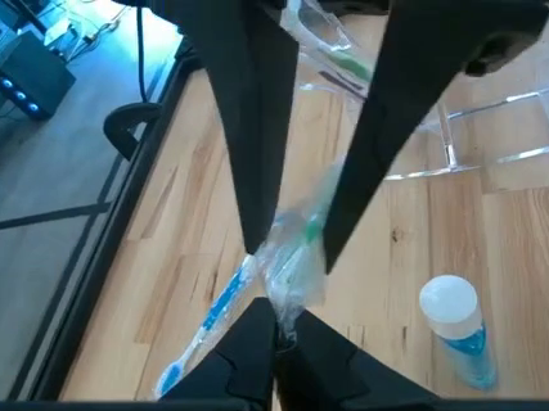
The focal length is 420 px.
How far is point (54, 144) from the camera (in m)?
2.91
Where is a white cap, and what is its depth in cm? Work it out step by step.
Pixel: (449, 306)
Endpoints: (437, 277), (467, 336)
Size in the image = √((467 - 437)² + (336 - 277)²) = 66 px
True size ≈ 2.8 cm
Depth = focal length × true size / size in the image = 420 × 2.8 / 66 = 17.8 cm
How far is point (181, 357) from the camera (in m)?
0.34
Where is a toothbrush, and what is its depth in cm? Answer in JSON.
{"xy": [217, 306], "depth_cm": 34.5}
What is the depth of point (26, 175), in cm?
286.4
